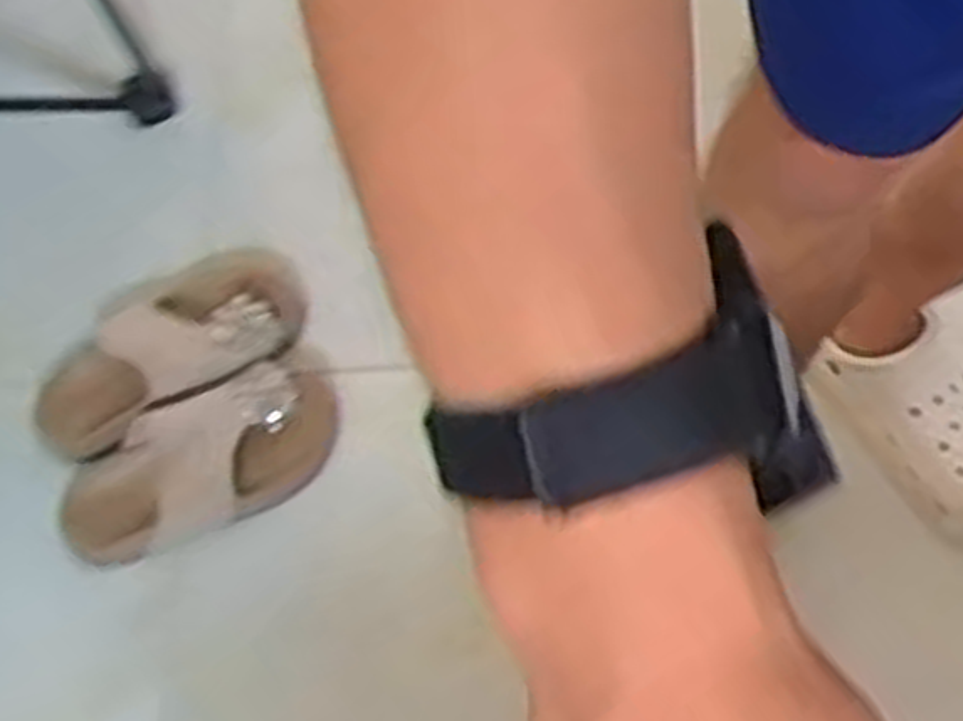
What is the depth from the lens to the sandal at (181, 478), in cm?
117.8
